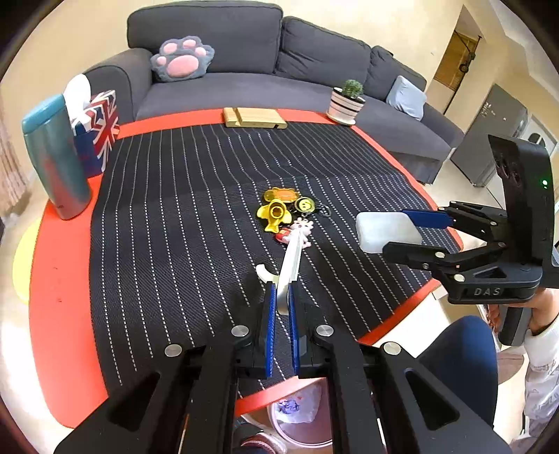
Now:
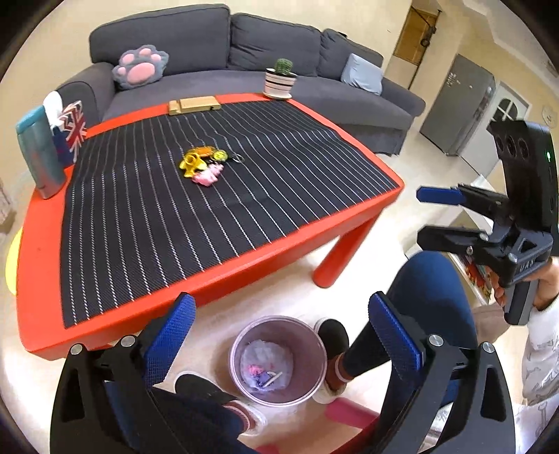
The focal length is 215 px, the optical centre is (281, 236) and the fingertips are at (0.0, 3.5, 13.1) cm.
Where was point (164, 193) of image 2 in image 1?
[238, 249]
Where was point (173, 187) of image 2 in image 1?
[250, 242]
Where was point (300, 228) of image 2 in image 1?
[394, 312]
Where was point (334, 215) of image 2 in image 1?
[418, 293]
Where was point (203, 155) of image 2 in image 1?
[286, 202]
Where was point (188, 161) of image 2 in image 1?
[274, 213]
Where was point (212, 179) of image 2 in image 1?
[304, 243]
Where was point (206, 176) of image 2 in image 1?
[296, 236]
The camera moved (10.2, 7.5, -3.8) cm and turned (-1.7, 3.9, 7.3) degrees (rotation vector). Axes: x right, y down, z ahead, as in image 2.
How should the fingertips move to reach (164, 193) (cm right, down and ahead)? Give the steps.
Match in image 1: (238, 249)
Lens distortion: too large to triangulate
Depth: about 25.4 cm
Right of the camera: about -15.8 cm
Down from the camera: about -5.8 cm
Offset = (right, down, depth) - fingertips = (-15.8, -5.8, 25.4) - (0.0, 3.5, 13.1) = (-15.8, -9.3, 12.3) cm
Would the fingertips close on that exact spot? no
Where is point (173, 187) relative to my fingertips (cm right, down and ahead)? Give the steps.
Match in image 1: (250, 242)
Lens distortion: too large to triangulate
Depth: about 26.4 cm
Right of the camera: about -14.9 cm
Down from the camera: about -6.8 cm
Offset = (right, down, depth) - fingertips = (-14.9, -6.8, 26.4) - (0.0, 3.5, 13.1) = (-14.9, -10.3, 13.3) cm
Would the fingertips close on that exact spot? no
